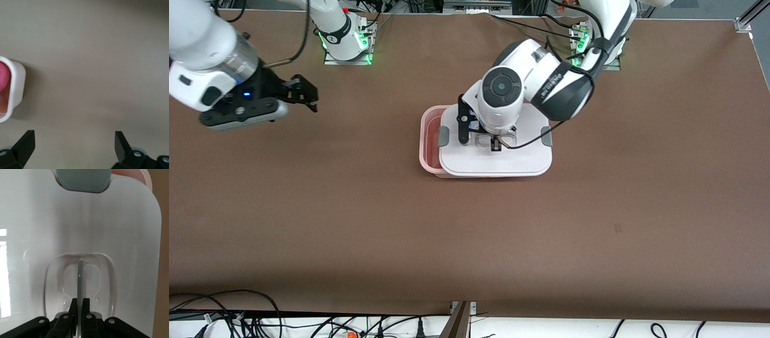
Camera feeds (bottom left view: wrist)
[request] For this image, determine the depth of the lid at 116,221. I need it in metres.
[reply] Roughly 0.177 m.
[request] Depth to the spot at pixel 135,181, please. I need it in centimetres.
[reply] Roughly 16.9 cm.
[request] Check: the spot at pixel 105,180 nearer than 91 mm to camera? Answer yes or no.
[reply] No.
